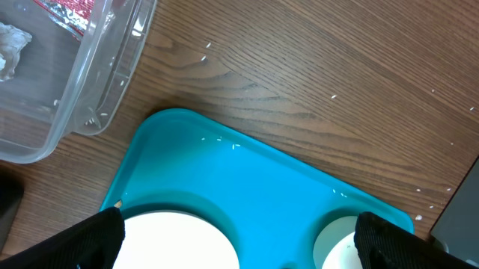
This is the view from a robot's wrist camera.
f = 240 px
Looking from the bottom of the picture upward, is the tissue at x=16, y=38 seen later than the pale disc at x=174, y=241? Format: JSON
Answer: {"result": "yes"}
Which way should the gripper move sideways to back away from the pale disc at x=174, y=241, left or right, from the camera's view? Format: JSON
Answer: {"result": "right"}
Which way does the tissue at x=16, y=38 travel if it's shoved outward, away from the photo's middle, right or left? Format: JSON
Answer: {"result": "left"}
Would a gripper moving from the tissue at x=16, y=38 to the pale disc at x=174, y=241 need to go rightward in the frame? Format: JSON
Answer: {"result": "yes"}
